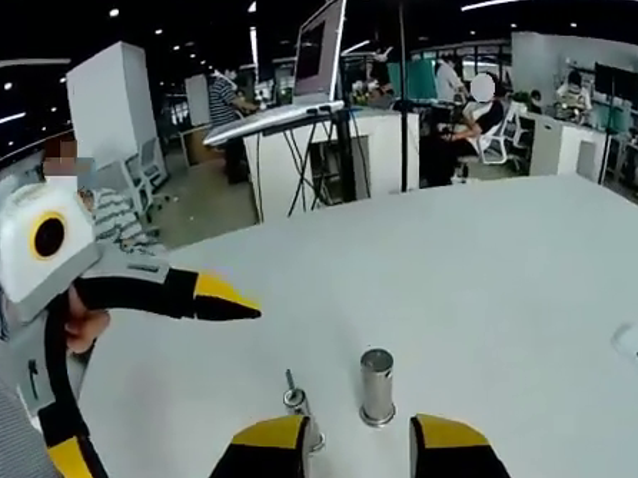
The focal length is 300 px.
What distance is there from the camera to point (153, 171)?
329.1 centimetres

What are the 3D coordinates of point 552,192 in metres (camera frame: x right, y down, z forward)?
(0.528, -0.130, 0.542)

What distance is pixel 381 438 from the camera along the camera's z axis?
17.5 centimetres

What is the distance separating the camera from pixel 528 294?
279 mm

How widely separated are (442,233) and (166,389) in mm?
400

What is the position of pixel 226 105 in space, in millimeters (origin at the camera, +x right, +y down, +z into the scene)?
(-1261, -1847, 3726)

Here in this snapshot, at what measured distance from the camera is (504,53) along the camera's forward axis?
3.999m

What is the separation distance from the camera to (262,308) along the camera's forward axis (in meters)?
0.324

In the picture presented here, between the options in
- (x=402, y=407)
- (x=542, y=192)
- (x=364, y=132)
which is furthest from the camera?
(x=364, y=132)

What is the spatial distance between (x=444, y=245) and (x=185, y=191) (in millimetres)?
3826

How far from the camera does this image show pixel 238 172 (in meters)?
3.501

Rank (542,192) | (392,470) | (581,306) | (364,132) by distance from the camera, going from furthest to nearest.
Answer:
(364,132) → (542,192) → (581,306) → (392,470)

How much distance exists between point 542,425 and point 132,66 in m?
4.297

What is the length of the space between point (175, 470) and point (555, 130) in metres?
3.557

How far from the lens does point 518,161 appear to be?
115.48 inches

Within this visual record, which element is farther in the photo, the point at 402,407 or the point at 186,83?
the point at 186,83

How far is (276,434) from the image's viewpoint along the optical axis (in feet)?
0.277

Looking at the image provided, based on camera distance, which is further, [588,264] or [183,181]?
[183,181]

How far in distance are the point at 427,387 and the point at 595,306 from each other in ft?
0.797

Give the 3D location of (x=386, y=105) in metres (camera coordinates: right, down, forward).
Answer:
(0.531, -1.121, 2.296)

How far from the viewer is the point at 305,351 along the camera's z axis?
0.261 meters

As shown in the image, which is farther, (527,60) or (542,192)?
(527,60)

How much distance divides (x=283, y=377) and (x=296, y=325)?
0.206 feet
